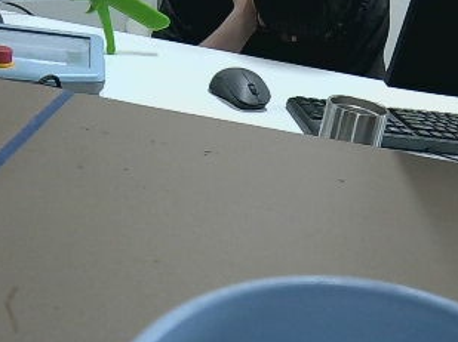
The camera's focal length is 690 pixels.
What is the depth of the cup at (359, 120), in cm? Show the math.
Actual span ≈ 5.5 cm
Endpoints: (323, 114), (384, 125)
Span in the image = √((384 − 323)² + (125 − 114)²) = 62 px
Depth = focal length × actual span / span in the image = 690 × 5.5 / 62 = 61.2 cm
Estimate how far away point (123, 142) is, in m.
0.493
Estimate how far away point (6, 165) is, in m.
0.427
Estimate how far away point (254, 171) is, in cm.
49.2
